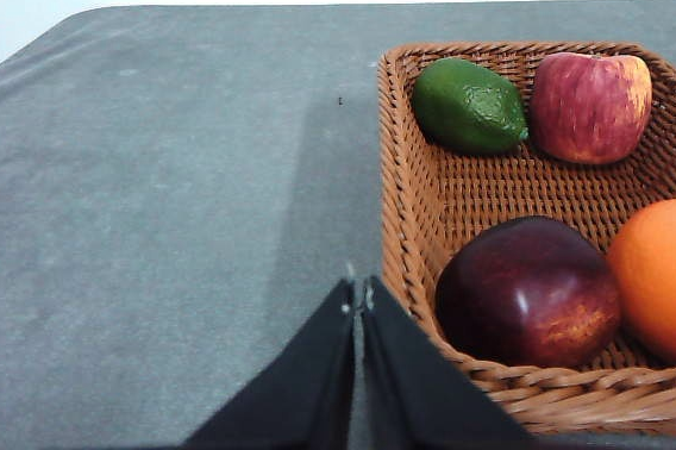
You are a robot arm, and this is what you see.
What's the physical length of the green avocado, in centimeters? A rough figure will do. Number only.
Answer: 8
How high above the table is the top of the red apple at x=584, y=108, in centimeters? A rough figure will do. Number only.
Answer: 8
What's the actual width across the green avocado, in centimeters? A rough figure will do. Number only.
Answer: 6
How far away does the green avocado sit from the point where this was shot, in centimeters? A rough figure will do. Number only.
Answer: 35
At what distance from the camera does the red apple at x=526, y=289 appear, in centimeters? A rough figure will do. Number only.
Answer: 19
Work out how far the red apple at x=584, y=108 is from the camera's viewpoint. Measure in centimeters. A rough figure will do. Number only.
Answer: 32
